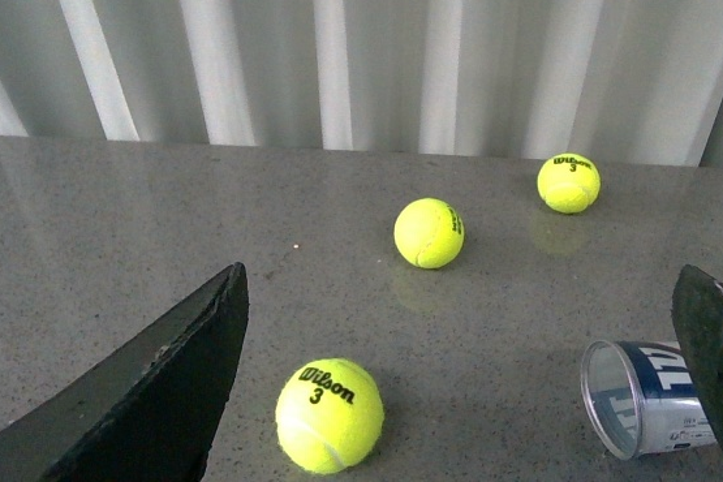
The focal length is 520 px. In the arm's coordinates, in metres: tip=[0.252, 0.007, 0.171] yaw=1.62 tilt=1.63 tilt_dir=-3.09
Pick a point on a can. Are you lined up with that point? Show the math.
Can: pixel (641, 403)
Where the gripper would land if lowered straight down: below the picture
Gap right in the picture ~ 0.131 m
Gap up in the picture ~ 0.128 m
Picture right, in the arm's axes = (cos(yaw), sin(yaw)) = (cos(1.62), sin(1.62)) = (-0.049, 0.999)
Picture up, in the arm's axes = (-sin(yaw), cos(yaw)) = (-0.999, -0.049)
Move = gap right * picture right + gap up * picture up = 0.131 * (-0.049, 0.999) + 0.128 * (-0.999, -0.049) = (-0.134, 0.125) m
Target = tip + move = (0.252, 0.007) + (-0.134, 0.125) = (0.118, 0.132) m
Length of the move = sqrt((-0.134)**2 + 0.125**2) = 0.183 m
Lined up (within 0.02 m)? 0.183 >= 0.02, so no
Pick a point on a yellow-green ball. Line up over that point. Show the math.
Yellow-green ball: pixel (328, 407)
Where the gripper would land if lowered straight down: below the picture
Gap right in the picture ~ -0.051 m
Gap up in the picture ~ 0.135 m
Picture right, in the arm's axes = (cos(yaw), sin(yaw)) = (cos(1.62), sin(1.62)) = (-0.049, 0.999)
Picture up, in the arm's axes = (-sin(yaw), cos(yaw)) = (-0.999, -0.049)
Move = gap right * picture right + gap up * picture up = -0.051 * (-0.049, 0.999) + 0.135 * (-0.999, -0.049) = (-0.132, -0.058) m
Target = tip + move = (0.252, 0.007) + (-0.132, -0.058) = (0.120, -0.051) m
Length of the move = sqrt((-0.132)**2 + (-0.058)**2) = 0.144 m
Lined up to begin with (within 0.02 m)? 0.144 >= 0.02, so no
